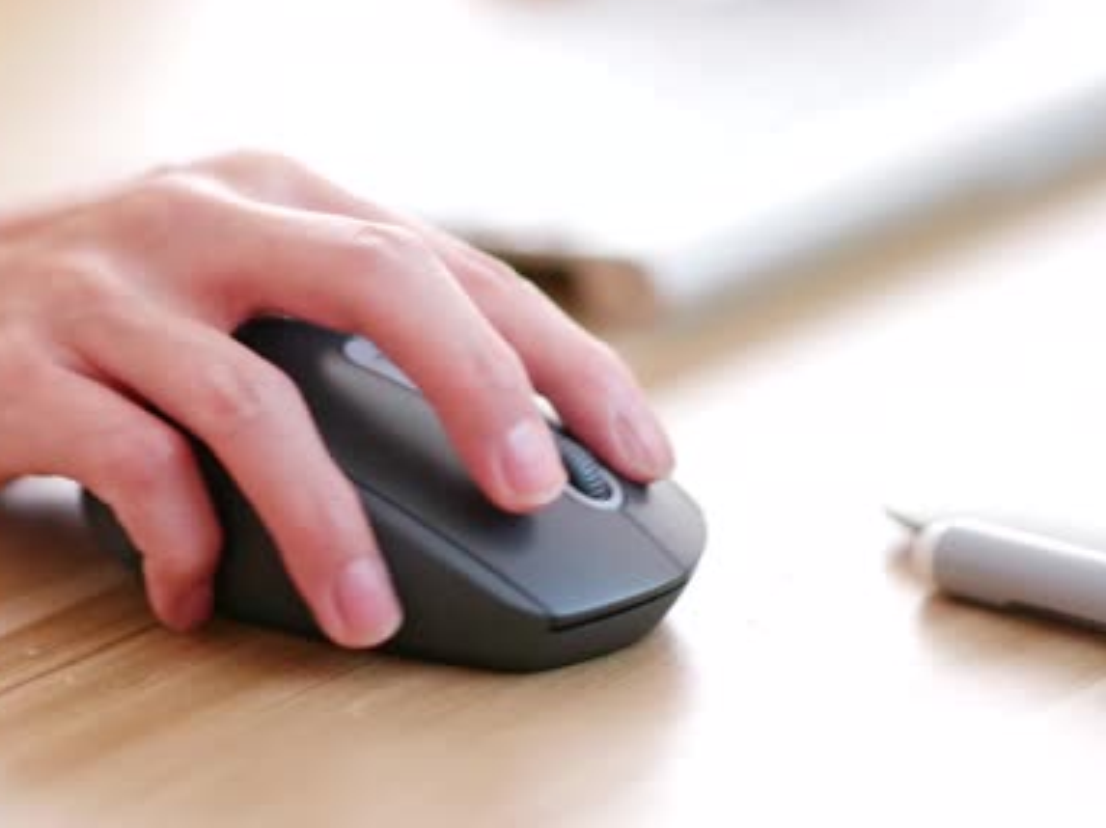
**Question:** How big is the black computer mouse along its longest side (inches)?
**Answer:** 3.7 inches

